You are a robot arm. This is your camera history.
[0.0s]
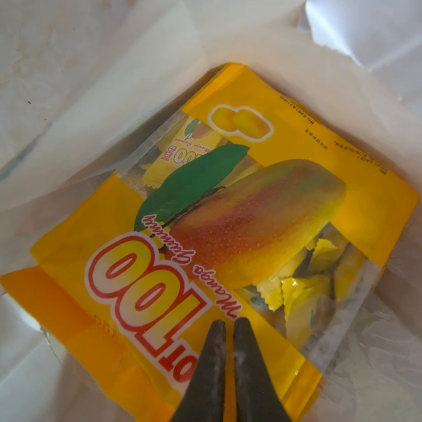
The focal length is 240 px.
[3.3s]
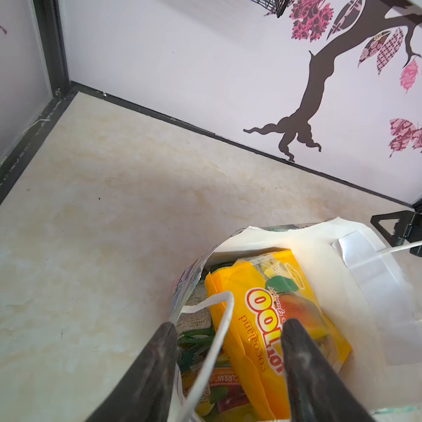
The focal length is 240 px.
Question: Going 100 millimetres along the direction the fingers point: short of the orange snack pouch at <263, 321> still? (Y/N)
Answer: N.

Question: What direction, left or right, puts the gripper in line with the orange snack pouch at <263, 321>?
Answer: Right.

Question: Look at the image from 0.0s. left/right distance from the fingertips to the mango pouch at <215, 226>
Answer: 4 millimetres left.

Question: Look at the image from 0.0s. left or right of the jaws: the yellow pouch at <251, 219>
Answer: Right.

